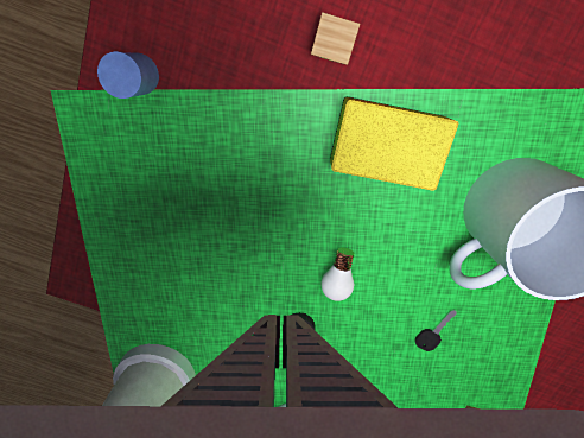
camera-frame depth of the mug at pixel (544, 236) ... 36.7 cm
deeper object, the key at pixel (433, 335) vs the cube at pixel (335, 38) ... The key
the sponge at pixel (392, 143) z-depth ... 31.1 cm
